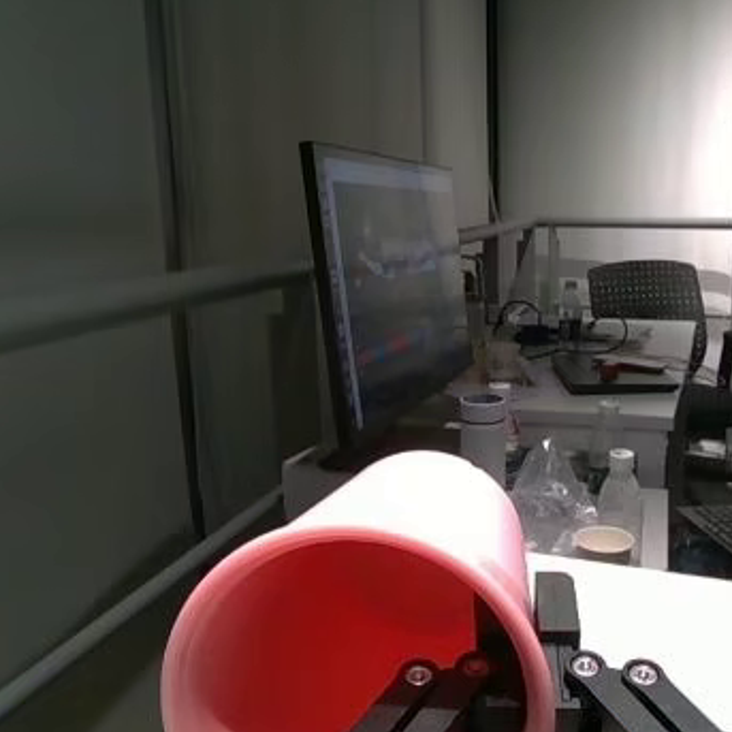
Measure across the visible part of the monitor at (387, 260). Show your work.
Physical size: about 37.1 cm
Edge pixels: (375, 155), (406, 411)
Size in pixels = sqrt((406 - 375)^2 + (411 - 155)^2) = 258 px
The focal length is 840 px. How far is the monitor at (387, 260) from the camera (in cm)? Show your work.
Depth = focal length * physical size / size in pixels = 840 * 37.1 / 258 = 120.8 cm
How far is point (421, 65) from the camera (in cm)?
236.6
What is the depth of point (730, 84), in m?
2.903
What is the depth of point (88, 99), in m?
1.068
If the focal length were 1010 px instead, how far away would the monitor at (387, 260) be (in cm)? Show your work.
Depth = focal length * physical size / size in pixels = 1010 * 37.1 / 258 = 145.2 cm
